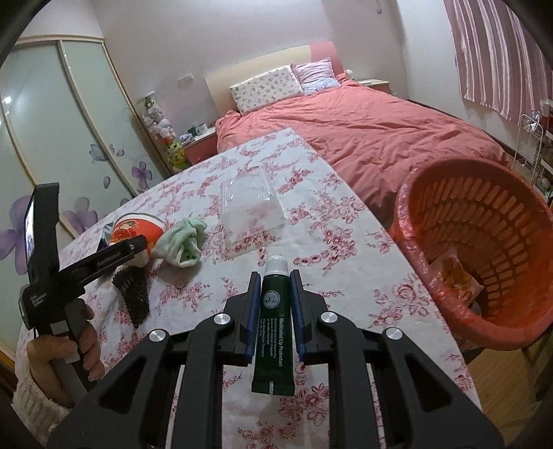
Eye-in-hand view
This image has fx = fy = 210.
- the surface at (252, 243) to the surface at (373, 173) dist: 57.0 cm
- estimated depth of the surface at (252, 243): 22.0 cm
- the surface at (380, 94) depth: 133.2 cm
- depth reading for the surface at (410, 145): 68.9 cm
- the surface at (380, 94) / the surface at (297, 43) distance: 115.7 cm
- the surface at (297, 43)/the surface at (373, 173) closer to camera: the surface at (373, 173)
